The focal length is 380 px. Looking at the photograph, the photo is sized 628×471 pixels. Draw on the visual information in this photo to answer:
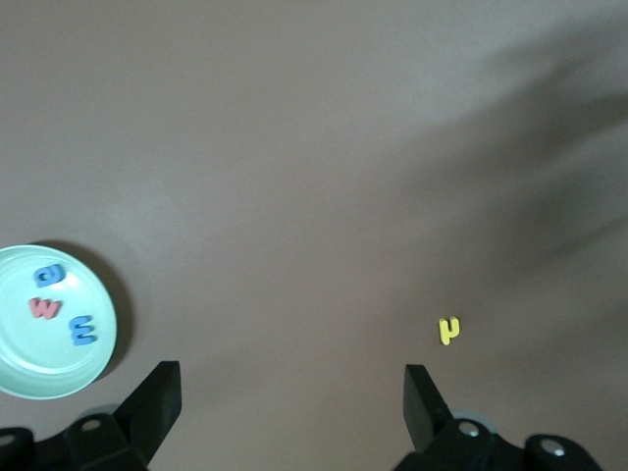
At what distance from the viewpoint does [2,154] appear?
18.25 inches

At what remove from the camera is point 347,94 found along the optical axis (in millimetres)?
461

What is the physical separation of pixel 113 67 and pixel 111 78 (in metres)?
0.013

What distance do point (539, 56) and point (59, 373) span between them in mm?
726

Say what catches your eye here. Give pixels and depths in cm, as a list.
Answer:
- yellow lowercase letter [448,329]: 50.0 cm
- green plate [30,369]: 49.3 cm

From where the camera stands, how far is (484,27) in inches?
17.87

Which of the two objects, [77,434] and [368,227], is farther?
[368,227]

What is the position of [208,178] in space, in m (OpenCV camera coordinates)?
(-0.135, -0.076, 0.471)

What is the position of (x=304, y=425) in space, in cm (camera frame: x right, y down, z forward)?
(-1.7, 25.4, 51.9)

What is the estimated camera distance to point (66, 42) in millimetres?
448

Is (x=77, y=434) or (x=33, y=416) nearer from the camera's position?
(x=77, y=434)

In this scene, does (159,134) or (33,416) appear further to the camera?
(33,416)

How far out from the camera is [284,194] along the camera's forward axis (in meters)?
0.476

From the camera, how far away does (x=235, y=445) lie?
0.521 meters

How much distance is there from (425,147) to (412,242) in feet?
0.394

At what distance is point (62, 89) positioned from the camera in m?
0.455

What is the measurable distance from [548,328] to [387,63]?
404 millimetres

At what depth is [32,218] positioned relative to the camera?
0.474 m
